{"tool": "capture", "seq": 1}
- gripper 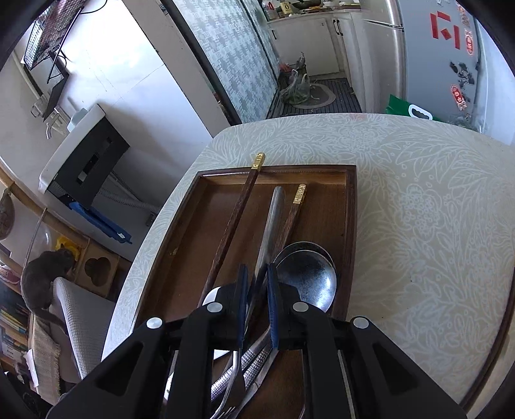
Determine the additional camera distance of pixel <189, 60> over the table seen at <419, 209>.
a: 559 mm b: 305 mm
b

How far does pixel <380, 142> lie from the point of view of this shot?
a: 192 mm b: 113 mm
a

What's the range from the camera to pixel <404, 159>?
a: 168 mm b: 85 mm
a

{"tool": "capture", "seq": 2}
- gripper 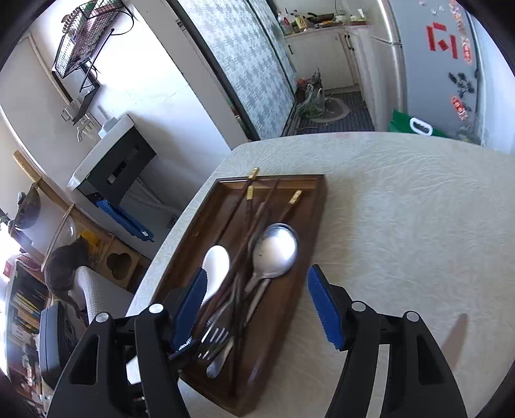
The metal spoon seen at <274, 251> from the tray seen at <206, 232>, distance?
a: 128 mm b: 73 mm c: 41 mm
a

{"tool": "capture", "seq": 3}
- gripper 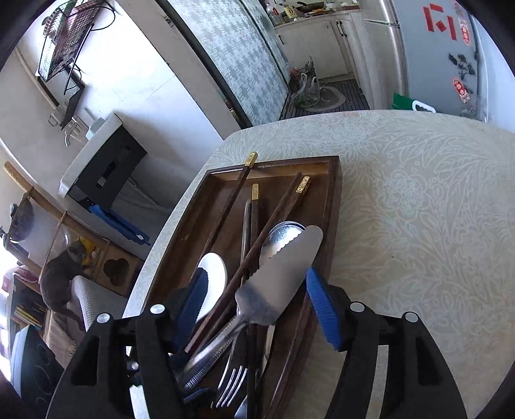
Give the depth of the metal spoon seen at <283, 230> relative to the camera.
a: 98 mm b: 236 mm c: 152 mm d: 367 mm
c

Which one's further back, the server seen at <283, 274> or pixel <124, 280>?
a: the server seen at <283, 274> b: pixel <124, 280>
b

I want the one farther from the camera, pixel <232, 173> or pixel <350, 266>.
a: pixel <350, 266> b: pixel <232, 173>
b

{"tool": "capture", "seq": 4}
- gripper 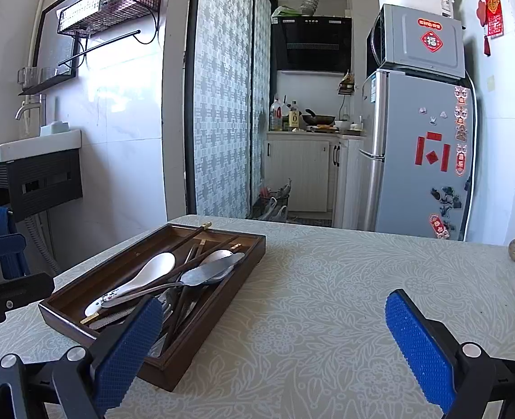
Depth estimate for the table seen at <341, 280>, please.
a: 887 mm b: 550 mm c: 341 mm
c

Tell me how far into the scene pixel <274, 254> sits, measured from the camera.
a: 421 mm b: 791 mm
a

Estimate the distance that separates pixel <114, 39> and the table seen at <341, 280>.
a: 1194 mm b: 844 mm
b

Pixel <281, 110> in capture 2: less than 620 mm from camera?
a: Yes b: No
b

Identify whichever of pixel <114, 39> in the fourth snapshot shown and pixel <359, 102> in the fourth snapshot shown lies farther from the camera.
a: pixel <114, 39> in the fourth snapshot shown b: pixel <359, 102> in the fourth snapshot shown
b

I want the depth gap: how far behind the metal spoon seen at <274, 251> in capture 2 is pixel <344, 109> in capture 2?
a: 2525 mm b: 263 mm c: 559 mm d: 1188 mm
d

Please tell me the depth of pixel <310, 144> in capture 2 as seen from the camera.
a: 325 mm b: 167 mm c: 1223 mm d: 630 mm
a

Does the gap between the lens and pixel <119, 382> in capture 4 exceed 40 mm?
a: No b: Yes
b

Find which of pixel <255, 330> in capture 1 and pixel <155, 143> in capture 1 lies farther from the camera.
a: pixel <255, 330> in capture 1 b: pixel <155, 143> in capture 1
b

